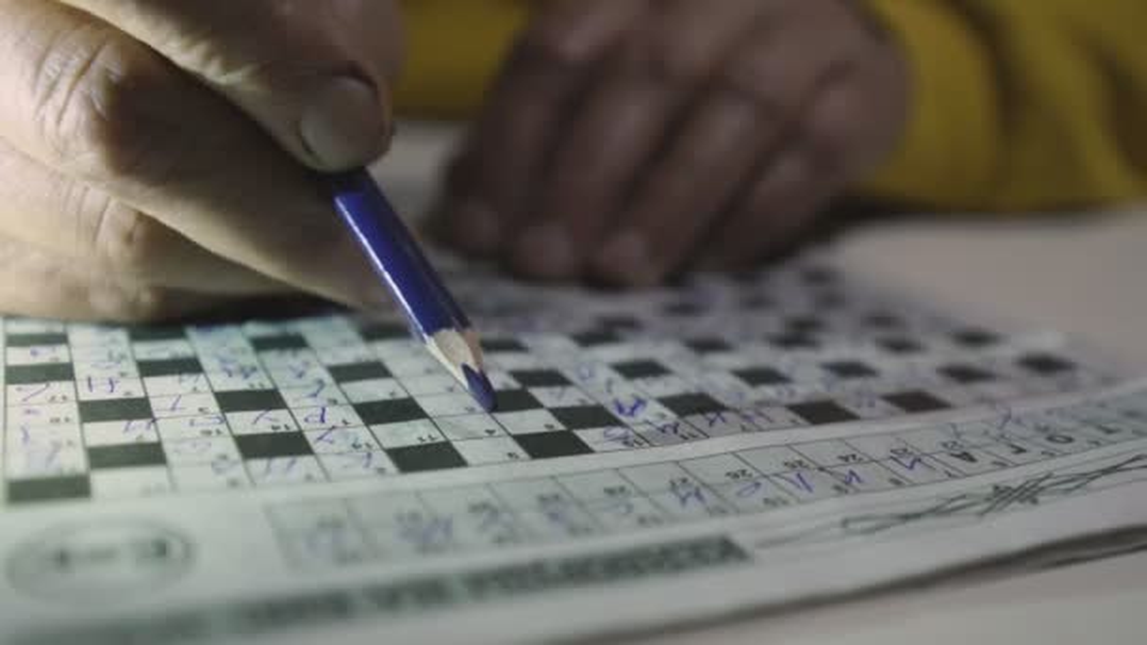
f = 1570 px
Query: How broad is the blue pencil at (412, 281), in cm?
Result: about 0.7 centimetres
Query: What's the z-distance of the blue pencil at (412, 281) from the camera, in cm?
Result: about 22.4 centimetres
